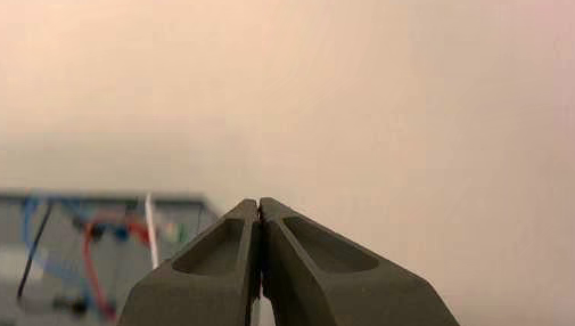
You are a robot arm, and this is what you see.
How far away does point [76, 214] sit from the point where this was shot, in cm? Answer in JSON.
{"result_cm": 37.5}

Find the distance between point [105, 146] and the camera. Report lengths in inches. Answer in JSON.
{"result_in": 19.6}

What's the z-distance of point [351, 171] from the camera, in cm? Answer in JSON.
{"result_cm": 44.4}

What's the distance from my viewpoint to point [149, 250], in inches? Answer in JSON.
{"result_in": 13.9}

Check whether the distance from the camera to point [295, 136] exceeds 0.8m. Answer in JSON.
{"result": false}

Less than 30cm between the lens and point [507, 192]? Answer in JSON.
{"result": false}

